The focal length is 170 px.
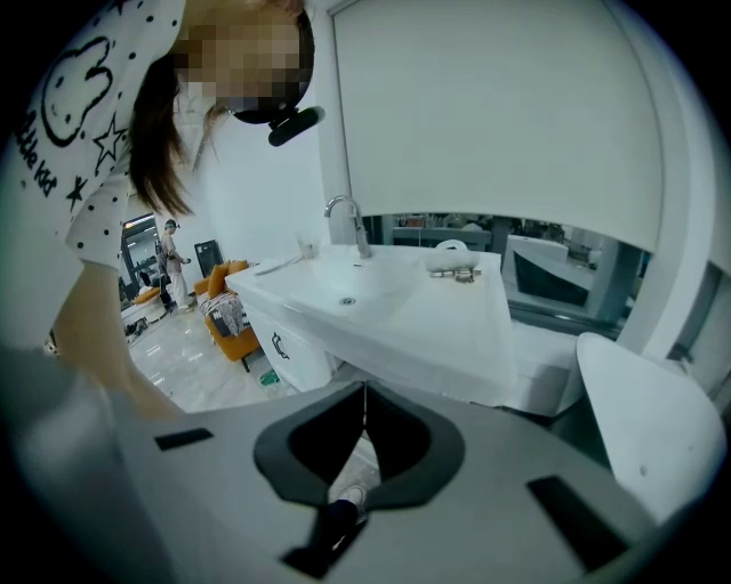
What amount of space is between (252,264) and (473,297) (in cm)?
195.6

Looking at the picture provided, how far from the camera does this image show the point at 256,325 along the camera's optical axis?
2.426 ft

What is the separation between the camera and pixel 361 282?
583 mm

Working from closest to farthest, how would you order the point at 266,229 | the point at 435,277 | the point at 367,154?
the point at 435,277 → the point at 367,154 → the point at 266,229

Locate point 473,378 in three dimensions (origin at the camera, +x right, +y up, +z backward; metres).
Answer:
(0.125, -0.102, -0.172)

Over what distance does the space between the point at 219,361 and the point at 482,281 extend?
196.5 centimetres

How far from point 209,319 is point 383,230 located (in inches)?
52.72

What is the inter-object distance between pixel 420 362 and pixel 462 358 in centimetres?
5.3

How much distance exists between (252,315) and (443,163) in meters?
1.064

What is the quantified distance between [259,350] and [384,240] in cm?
136.8

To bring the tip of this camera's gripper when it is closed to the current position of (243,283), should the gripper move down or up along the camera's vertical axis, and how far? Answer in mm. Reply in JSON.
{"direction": "up", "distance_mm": 82}

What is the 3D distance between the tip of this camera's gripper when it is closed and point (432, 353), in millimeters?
143

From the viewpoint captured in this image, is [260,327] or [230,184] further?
[230,184]

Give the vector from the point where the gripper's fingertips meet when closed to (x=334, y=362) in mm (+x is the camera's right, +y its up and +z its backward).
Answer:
(-87, -144, -350)

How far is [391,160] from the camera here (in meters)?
0.692

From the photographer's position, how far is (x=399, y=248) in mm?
685

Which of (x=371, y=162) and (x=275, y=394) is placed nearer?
(x=371, y=162)

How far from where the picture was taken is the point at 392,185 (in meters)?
0.747

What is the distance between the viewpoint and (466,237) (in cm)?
111.9

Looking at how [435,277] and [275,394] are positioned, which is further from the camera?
[275,394]

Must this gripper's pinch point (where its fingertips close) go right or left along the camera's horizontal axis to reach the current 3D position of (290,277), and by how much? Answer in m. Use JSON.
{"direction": "left", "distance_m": 0.332}

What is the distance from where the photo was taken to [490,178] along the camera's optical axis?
0.509 meters

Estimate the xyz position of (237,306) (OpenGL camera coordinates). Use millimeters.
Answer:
(-864, -97, -976)

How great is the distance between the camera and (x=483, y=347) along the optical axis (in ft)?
0.680

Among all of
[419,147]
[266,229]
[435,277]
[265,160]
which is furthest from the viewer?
[266,229]

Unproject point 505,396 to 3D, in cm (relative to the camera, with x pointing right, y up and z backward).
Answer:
(16.3, -12.5, -15.3)

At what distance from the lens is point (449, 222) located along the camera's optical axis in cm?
122.1
